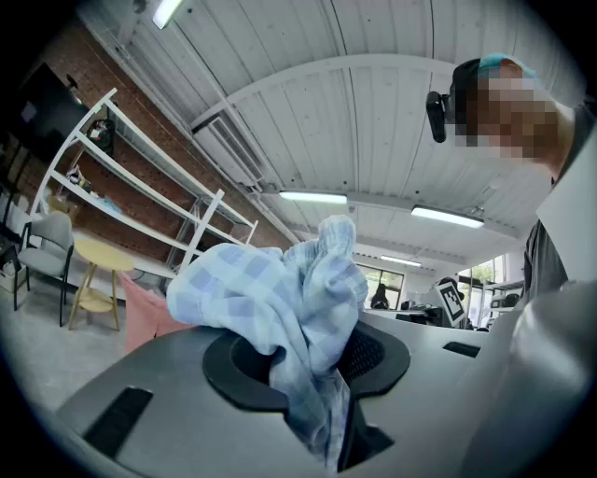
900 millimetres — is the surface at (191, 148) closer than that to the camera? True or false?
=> false
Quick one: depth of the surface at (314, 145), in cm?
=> 175.9 centimetres
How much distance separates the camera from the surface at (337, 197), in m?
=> 2.100 metres
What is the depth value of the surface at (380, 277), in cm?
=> 527.1 centimetres
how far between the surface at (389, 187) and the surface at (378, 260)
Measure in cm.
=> 425.0 centimetres
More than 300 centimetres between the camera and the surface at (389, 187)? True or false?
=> false
